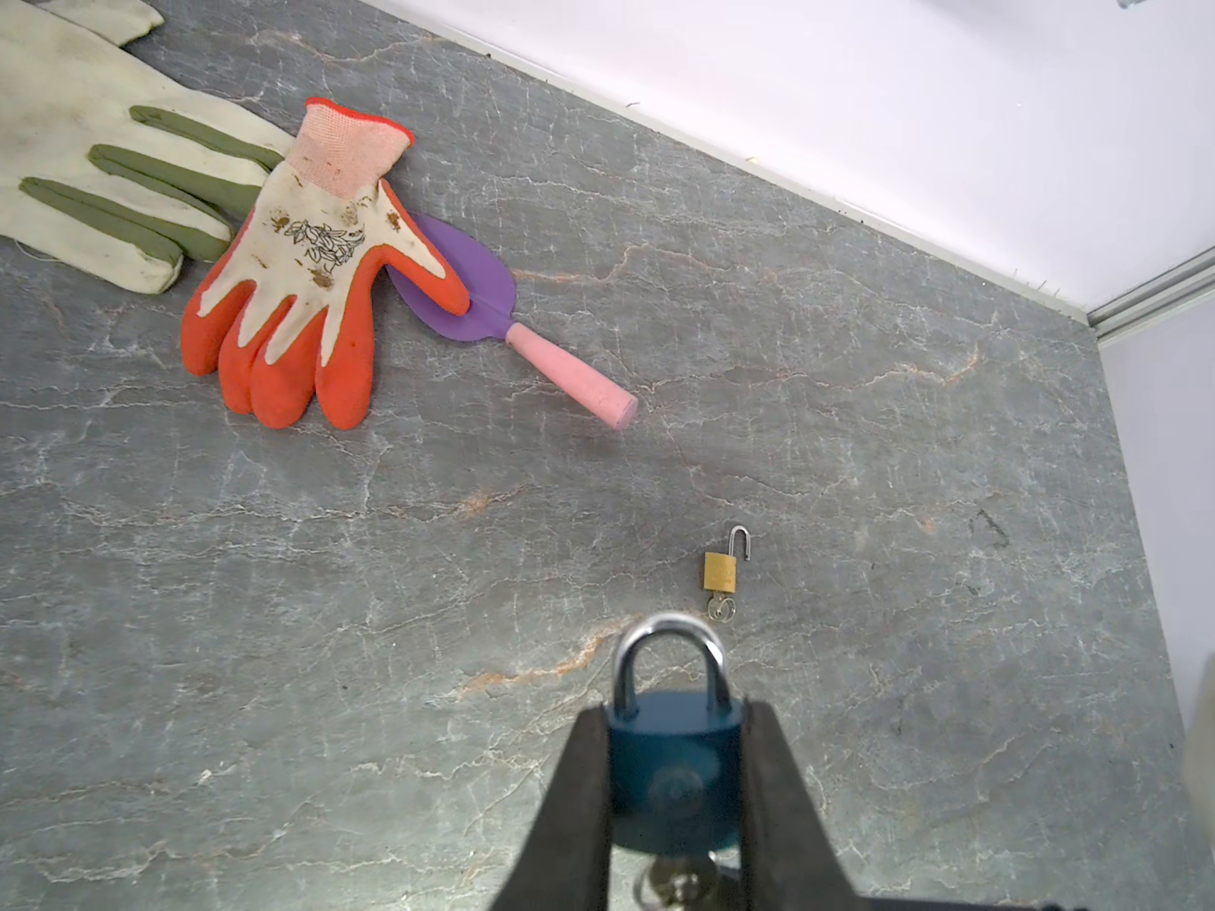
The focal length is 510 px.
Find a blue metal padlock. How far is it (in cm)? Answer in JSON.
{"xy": [671, 729], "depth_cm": 8.3}
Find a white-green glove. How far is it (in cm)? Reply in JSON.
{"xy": [89, 159], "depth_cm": 30.2}
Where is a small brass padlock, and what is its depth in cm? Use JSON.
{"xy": [717, 561], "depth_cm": 36.6}
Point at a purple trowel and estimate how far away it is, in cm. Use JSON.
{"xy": [489, 282], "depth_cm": 37.2}
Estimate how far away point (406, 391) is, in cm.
33.5
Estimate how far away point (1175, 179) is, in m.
0.522
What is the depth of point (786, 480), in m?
0.420
